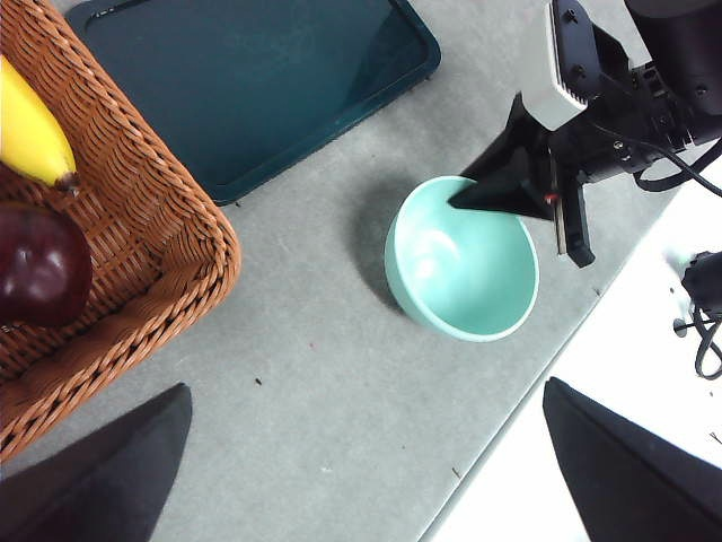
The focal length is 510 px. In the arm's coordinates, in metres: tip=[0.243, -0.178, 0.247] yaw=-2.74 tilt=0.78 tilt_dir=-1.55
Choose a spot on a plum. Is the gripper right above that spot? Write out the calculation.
Plum: at (38, 262)
Going straight down, the gripper lands at: (249, 436)
Offset right in the picture ≈ -0.113 m
Offset up in the picture ≈ 0.075 m
Picture right, in the arm's axes = (cos(yaw), sin(yaw)) = (cos(-2.74), sin(-2.74)) = (-0.920, -0.391)
Picture up, in the arm's axes = (-sin(yaw), cos(yaw)) = (0.391, -0.920)
Move = offset right * picture right + offset up * picture up = -0.113 * (-0.920, -0.391) + 0.075 * (0.391, -0.920) = (0.133, -0.025) m
Goal = tip + move = (0.243, -0.178) + (0.133, -0.025) = (0.376, -0.203) m
Length of the move = sqrt(0.133^2 + (-0.025)^2) = 0.135 m
Lined up (within 0.02 m)? 0.135 >= 0.02, so no
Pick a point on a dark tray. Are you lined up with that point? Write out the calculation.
Dark tray: at (247, 78)
Going straight down, the gripper lands at: (249, 436)
Offset right in the picture ≈ -0.022 m
Offset up in the picture ≈ 0.254 m
Picture right, in the arm's axes = (cos(yaw), sin(yaw)) = (cos(-2.74), sin(-2.74)) = (-0.920, -0.391)
Picture up, in the arm's axes = (-sin(yaw), cos(yaw)) = (0.391, -0.920)
Move = offset right * picture right + offset up * picture up = -0.022 * (-0.920, -0.391) + 0.254 * (0.391, -0.920) = (0.120, -0.225) m
Goal = tip + move = (0.243, -0.178) + (0.120, -0.225) = (0.363, -0.403) m
Length of the move = sqrt(0.120^2 + (-0.225)^2) = 0.255 m
Lined up (within 0.02 m)? 0.255 >= 0.02, so no
